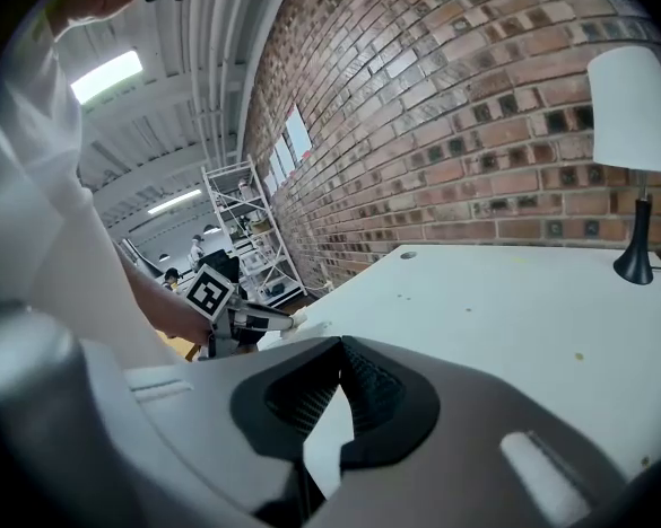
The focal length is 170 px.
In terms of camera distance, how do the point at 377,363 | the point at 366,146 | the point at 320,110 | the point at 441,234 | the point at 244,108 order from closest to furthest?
1. the point at 377,363
2. the point at 441,234
3. the point at 366,146
4. the point at 320,110
5. the point at 244,108

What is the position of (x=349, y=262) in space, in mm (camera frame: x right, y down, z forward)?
(121, -10, 1069)

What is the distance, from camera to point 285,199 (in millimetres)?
1516

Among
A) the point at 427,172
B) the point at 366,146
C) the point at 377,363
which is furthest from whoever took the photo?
the point at 366,146

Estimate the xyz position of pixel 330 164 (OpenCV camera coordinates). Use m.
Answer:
(-0.005, -0.504, 0.783)

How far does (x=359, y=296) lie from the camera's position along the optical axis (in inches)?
16.81

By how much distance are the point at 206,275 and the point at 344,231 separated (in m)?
0.803

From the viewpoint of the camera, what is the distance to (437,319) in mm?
254

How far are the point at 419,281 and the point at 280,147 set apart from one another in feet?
4.402

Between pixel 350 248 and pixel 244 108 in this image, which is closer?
pixel 350 248

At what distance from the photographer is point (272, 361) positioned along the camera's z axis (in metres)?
0.076

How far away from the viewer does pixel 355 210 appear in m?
0.799

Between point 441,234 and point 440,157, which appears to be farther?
point 441,234

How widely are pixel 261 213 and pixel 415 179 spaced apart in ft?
6.970

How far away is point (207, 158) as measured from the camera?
2326mm

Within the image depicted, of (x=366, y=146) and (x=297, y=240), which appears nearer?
(x=366, y=146)

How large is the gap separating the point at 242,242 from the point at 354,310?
204.7 cm

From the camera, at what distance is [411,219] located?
0.563m

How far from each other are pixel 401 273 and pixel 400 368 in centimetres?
41.4

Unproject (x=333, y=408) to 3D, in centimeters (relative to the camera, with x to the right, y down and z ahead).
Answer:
(0.2, 19.2, 19.0)

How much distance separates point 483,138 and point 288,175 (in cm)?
126.4

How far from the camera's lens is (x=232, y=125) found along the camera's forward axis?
2139 millimetres

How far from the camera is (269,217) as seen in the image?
2.057m
